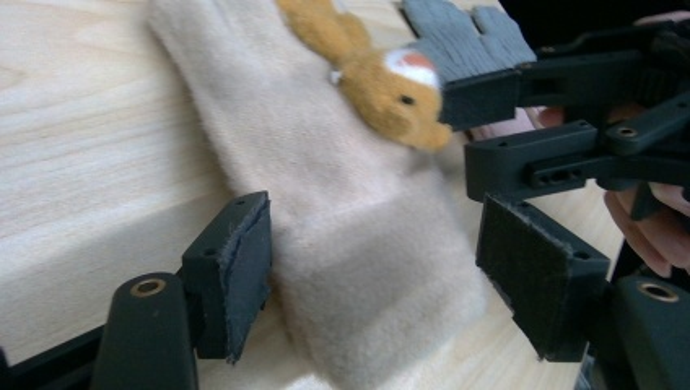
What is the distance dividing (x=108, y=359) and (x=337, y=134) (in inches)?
3.69

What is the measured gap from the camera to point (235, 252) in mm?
70

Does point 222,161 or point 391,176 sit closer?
point 222,161

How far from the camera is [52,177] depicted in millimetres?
102

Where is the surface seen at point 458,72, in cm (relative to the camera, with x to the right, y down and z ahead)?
(8.0, -8.7, 24.8)

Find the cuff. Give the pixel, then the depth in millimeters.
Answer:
(326, 212), 116 millimeters

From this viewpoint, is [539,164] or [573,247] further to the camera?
[539,164]

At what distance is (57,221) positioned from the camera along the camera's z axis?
99 millimetres

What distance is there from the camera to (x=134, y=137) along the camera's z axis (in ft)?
0.393

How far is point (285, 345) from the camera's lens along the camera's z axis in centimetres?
12.1

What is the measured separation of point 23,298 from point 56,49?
81mm

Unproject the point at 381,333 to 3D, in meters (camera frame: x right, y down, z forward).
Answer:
(0.011, 0.043, 0.109)

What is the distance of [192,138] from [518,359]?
18.7 centimetres

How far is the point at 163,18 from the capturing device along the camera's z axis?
0.427ft

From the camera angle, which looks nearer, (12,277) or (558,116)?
(12,277)

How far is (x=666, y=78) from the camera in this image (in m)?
0.142

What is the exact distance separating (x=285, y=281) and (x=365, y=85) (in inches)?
2.81

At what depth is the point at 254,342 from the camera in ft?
0.379
